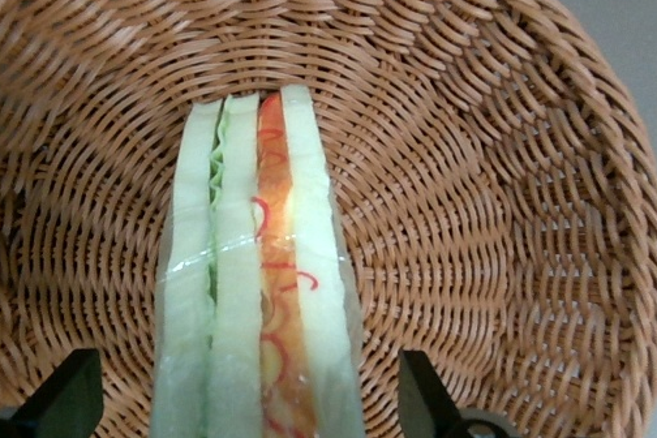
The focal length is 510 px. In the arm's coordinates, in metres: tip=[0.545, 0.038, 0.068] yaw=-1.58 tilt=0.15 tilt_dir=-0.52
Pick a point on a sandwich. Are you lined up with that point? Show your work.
Sandwich: pixel (263, 321)
Where the gripper would land: (254, 357)
Gap right in the image ≈ 0.003 m
Gap up in the image ≈ 0.021 m
Image right, in the arm's axes = (cos(yaw), sin(yaw)) = (cos(-1.58), sin(-1.58)) = (-0.009, -1.000)
Image up, in the arm's axes = (-sin(yaw), cos(yaw)) = (1.000, -0.009)
Move = gap right * image right + gap up * image up = 0.003 * (-0.009, -1.000) + 0.021 * (1.000, -0.009) = (0.021, -0.003) m
Target = tip + move = (0.545, 0.038) + (0.021, -0.003) = (0.566, 0.035) m
Distance to move = sqrt(0.021^2 + (-0.003)^2) = 0.021 m
Lined up (within 0.02 m)? 0.021 >= 0.02, so no
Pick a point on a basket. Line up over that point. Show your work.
Basket: pixel (497, 176)
Where the gripper would land: (254, 357)
Gap right in the image ≈ 0.108 m
Gap up in the image ≈ 0.058 m
Image right, in the arm's axes = (cos(yaw), sin(yaw)) = (cos(-1.58), sin(-1.58)) = (-0.009, -1.000)
Image up, in the arm's axes = (-sin(yaw), cos(yaw)) = (1.000, -0.009)
Move = gap right * image right + gap up * image up = 0.108 * (-0.009, -1.000) + 0.058 * (1.000, -0.009) = (0.057, -0.109) m
Target = tip + move = (0.545, 0.038) + (0.057, -0.109) = (0.602, -0.071) m
Distance to move = sqrt(0.057^2 + (-0.109)^2) = 0.123 m
Lined up to begin with (within 0.02 m)? 0.123 >= 0.02, so no
